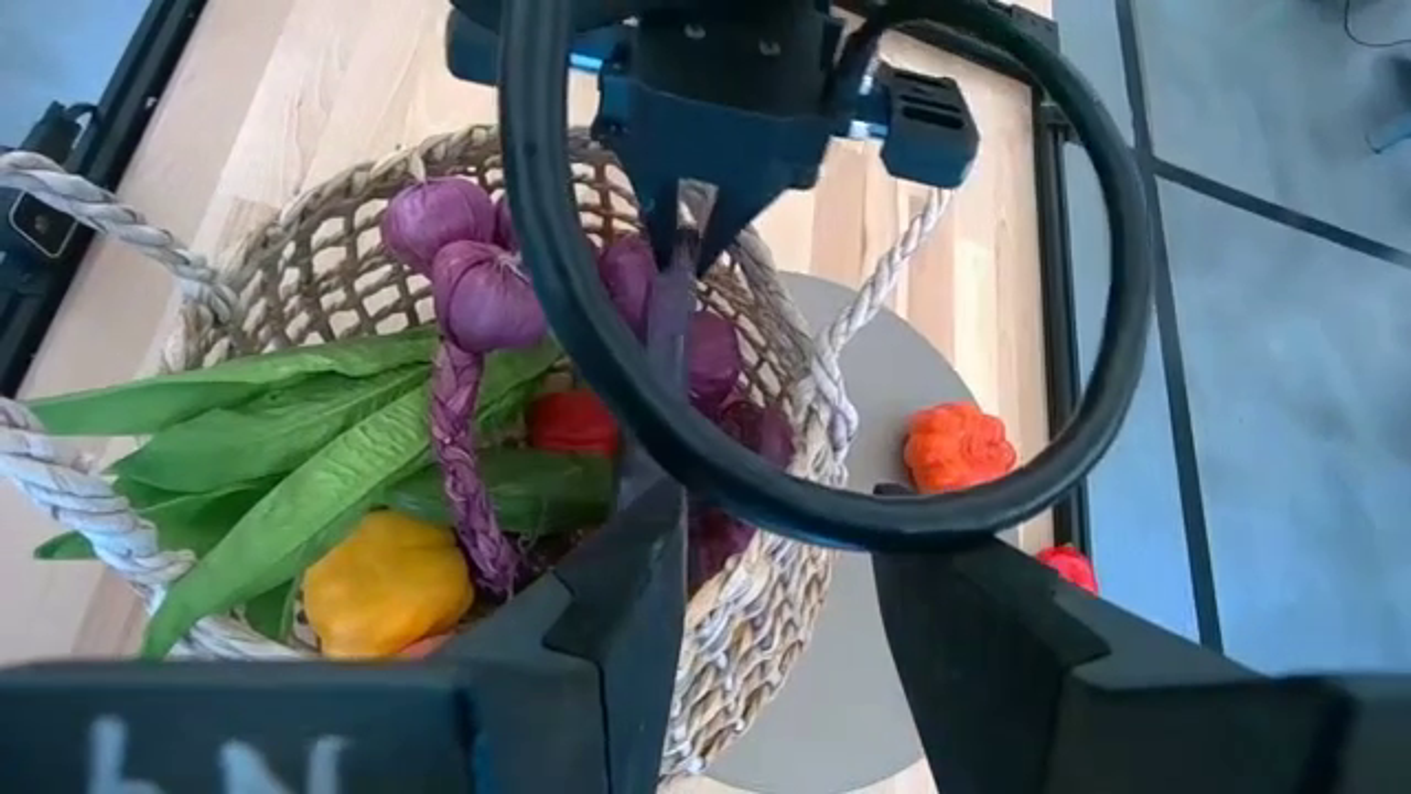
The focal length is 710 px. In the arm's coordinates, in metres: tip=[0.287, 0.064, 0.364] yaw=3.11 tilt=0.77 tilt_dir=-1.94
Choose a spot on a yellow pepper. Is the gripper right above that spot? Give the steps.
Yellow pepper: at (389, 578)
Where the gripper would land: (534, 622)
Offset right in the image ≈ -0.080 m
Offset up in the image ≈ 0.015 m
Image right, in the arm's axes = (cos(yaw), sin(yaw)) = (cos(3.11), sin(3.11)) = (-1.000, 0.032)
Image up, in the arm's axes = (-sin(yaw), cos(yaw)) = (-0.032, -1.000)
Move = offset right * image right + offset up * image up = -0.080 * (-1.000, 0.032) + 0.015 * (-0.032, -1.000) = (0.080, -0.018) m
New position = tip + move = (0.287, 0.064) + (0.080, -0.018) = (0.367, 0.046) m
Length of the move = sqrt(0.080^2 + (-0.018)^2) = 0.082 m
Lined up (within 0.02 m)? 0.082 >= 0.02, so no
